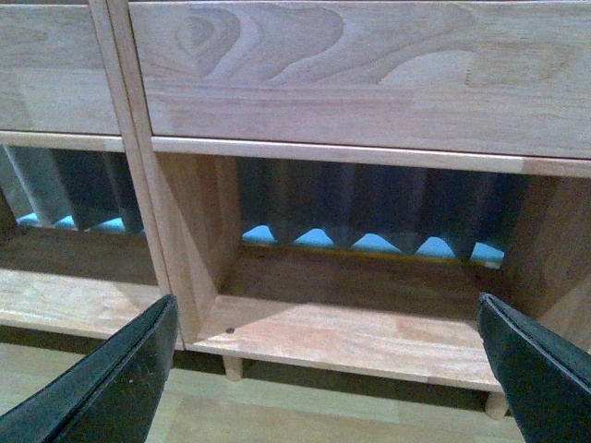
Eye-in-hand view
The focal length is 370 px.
[request] How much more distant from the viewpoint is point (x=367, y=271) than point (x=220, y=396)? Tell me briefly.
[reply] 5.1 in farther.
[request] How far back from the lens is point (x=189, y=279)? Tell me briefly.
[reply] I'd estimate 23.3 in.
[request] Now find how far point (x=367, y=271) is from point (x=220, y=396). Tell me briefly.
[reply] Estimated: 15.4 in.
